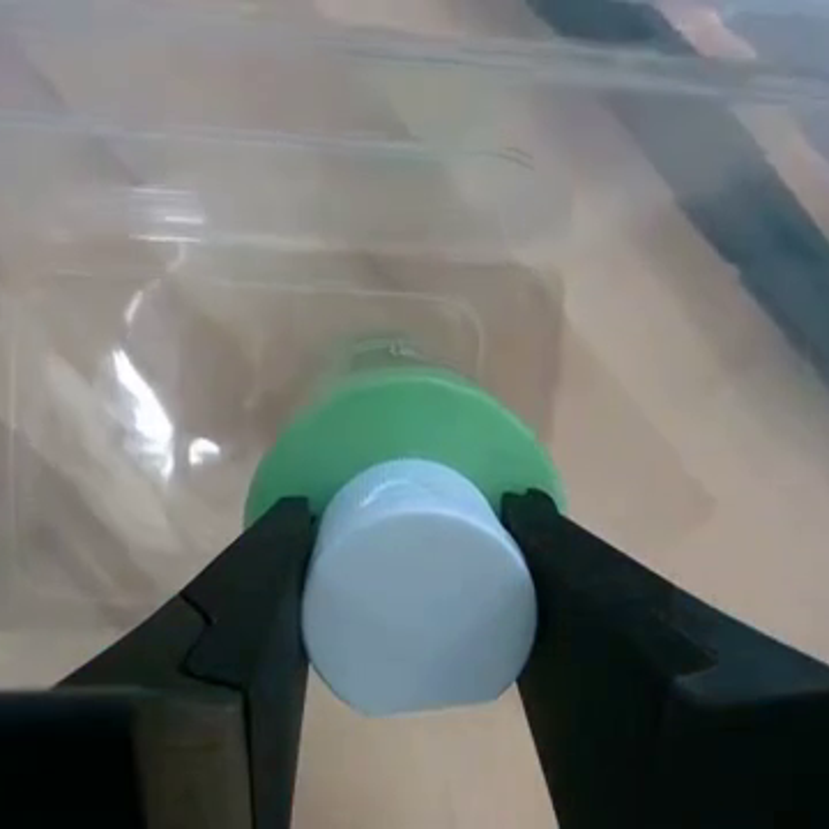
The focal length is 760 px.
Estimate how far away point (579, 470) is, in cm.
25.1
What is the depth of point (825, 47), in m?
0.230
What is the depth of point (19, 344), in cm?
24.5
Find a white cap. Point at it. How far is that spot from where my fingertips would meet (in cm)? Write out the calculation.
Where the fingertips would meet: pixel (421, 537), depth ≈ 10.9 cm
White cap: pixel (420, 588), depth ≈ 8.6 cm
Ahead = object depth - fingertip depth = 8.6 - 10.9 = -2.3 cm
Right of the fingertips ≈ -0.2 cm
Down from the fingertips ≈ 0.2 cm
Straight-line distance = sqrt(ahead^2 + right^2 + down^2) = sqrt((-2.3)^2 + (-0.2)^2 + 0.2^2) = 2.3 cm
